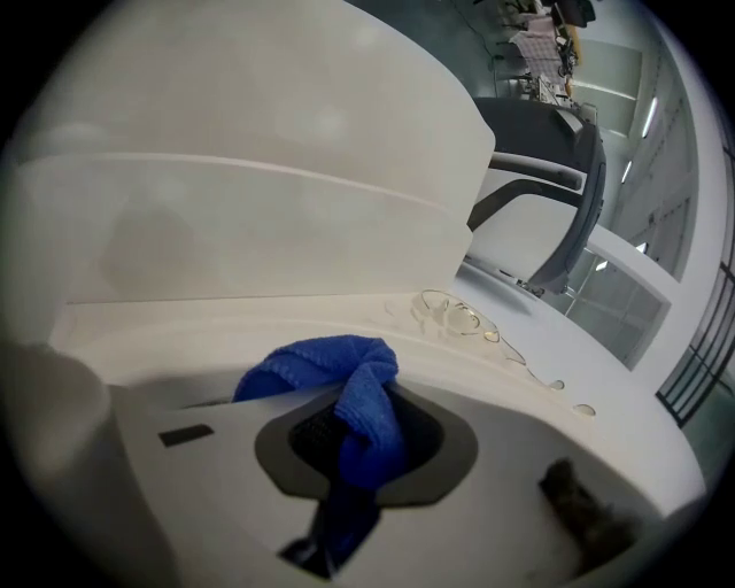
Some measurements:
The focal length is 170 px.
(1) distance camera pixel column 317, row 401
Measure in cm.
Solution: Pixel column 317, row 401 sits about 7.7 cm away.
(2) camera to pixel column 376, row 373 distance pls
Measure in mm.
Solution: Looks like 97 mm.
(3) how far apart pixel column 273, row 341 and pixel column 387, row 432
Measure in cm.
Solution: Approximately 10.2 cm.
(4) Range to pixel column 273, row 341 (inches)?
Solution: Somewhere near 4.8 in.
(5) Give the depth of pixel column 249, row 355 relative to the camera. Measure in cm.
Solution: The camera is 10.5 cm from pixel column 249, row 355.
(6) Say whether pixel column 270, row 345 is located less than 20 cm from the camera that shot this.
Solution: yes
